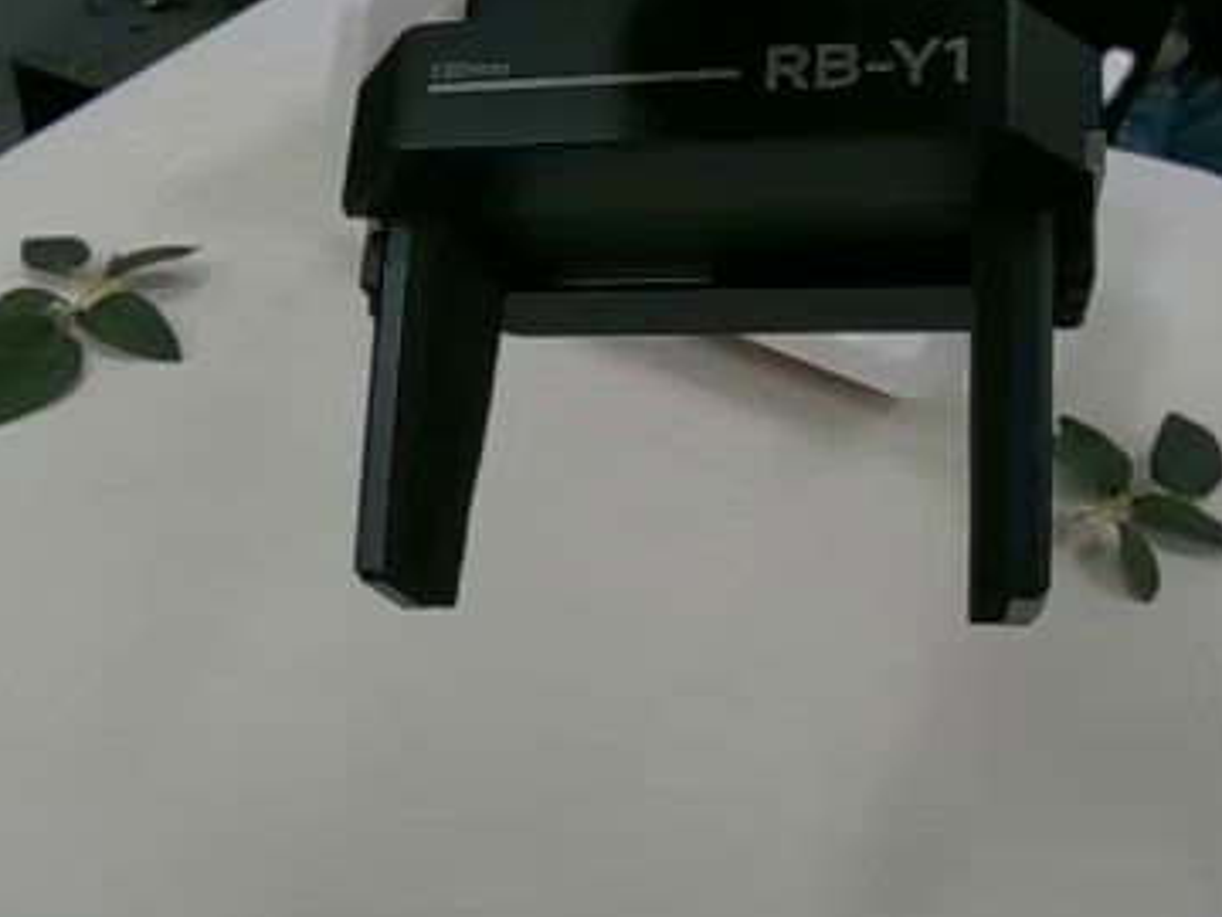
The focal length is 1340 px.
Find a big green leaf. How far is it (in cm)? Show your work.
Pixel: (140, 327)
Edges: (85, 308), (178, 339)
Span in pixels = sqrt((178 - 85)**2 + (339 - 308)**2) = 98 px
Physical span ~ 4.7 cm
Depth = focal length * physical span / span in pixels = 1340 * 4.7 / 98 = 64.3 cm
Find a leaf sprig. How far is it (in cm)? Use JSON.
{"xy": [1182, 463], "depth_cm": 65.3}
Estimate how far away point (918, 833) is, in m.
0.466
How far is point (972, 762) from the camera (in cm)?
49.5
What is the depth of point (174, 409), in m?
0.586
